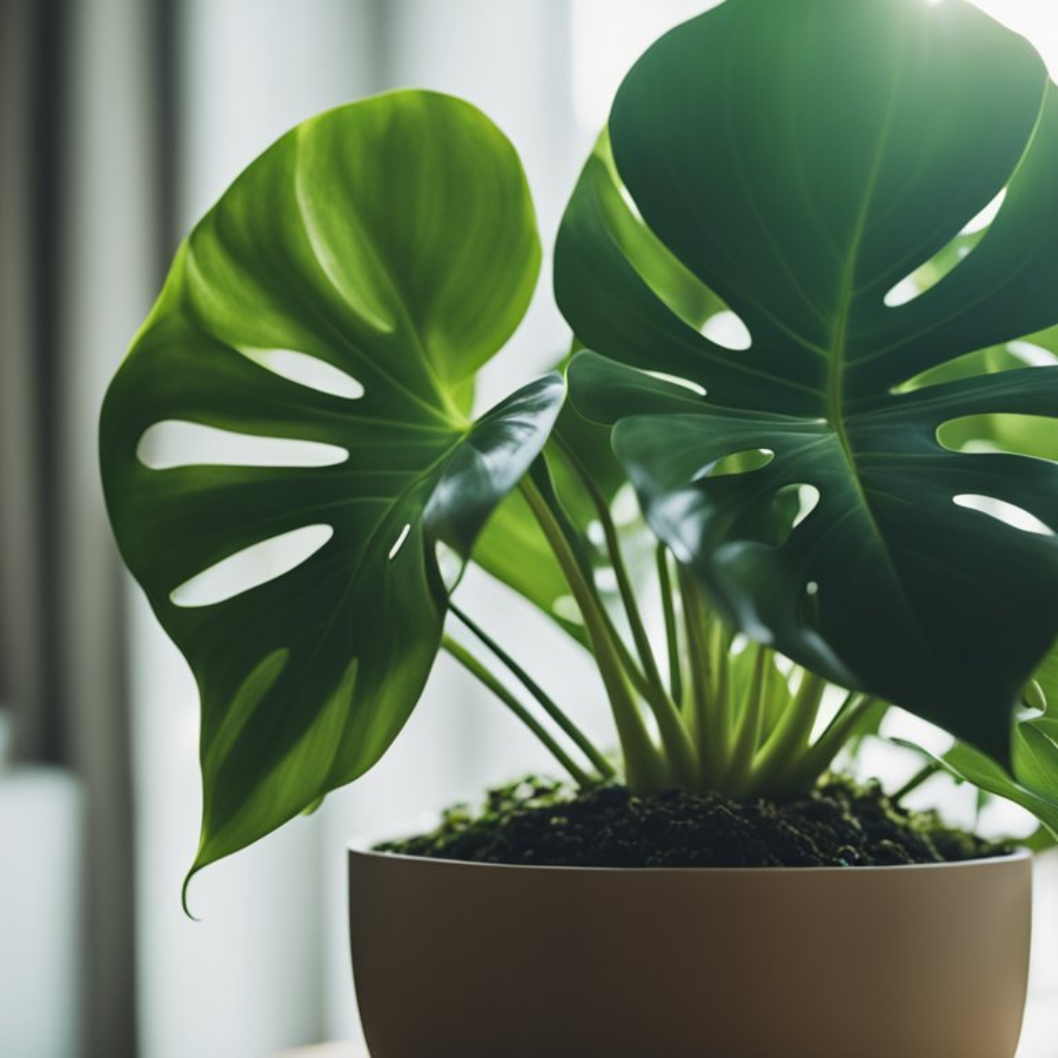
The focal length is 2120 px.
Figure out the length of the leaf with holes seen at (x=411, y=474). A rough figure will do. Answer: Approximately 20 cm.
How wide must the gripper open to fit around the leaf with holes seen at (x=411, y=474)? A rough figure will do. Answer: Somewhere near 11 cm.
